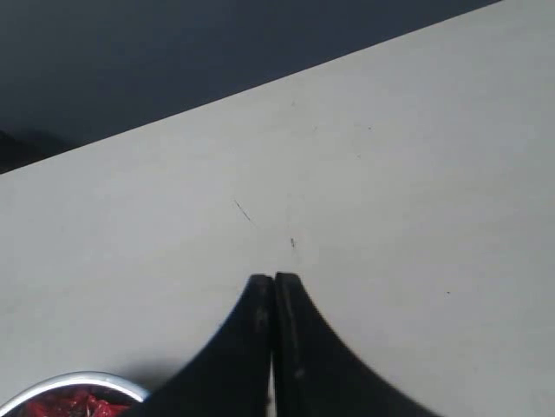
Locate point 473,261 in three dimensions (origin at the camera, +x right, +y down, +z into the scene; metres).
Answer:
(0.130, 0.047, 0.284)

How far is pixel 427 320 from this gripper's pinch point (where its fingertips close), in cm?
19.2

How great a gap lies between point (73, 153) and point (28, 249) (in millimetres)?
109

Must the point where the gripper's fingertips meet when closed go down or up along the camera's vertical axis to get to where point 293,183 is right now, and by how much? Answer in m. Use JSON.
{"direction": "up", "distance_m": 0.038}

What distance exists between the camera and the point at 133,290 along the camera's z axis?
0.361 metres

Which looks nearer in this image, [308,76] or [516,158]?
[516,158]

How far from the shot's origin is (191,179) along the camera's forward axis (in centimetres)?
39.4

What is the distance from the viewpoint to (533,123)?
0.312 metres

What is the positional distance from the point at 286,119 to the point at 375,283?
0.169 metres

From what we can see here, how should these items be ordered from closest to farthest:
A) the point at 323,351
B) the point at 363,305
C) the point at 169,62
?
1. the point at 323,351
2. the point at 363,305
3. the point at 169,62

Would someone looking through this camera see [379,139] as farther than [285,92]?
No

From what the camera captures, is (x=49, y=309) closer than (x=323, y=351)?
No

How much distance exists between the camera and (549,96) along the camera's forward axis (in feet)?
1.042

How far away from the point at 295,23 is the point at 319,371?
2.136ft

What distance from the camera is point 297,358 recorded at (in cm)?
7.5

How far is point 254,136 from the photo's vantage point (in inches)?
15.43

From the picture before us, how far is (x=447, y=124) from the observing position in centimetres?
33.4

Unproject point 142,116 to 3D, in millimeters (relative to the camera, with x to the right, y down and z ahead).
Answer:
(-262, -145, 841)

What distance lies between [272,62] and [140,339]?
0.515 metres

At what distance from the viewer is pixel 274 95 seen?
406 millimetres

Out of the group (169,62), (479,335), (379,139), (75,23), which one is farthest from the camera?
(169,62)

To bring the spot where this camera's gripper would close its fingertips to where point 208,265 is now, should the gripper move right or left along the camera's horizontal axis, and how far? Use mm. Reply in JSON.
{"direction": "left", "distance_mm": 55}

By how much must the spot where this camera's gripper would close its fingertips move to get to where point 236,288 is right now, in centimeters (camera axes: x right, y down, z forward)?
(-3.0, 4.4, 21.1)

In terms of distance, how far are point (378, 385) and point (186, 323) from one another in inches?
11.31

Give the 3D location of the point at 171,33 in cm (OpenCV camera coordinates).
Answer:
(-16.2, -24.3, 66.4)

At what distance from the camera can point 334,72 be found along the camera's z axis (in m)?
0.395

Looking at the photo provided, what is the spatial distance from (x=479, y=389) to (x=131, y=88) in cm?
70.4
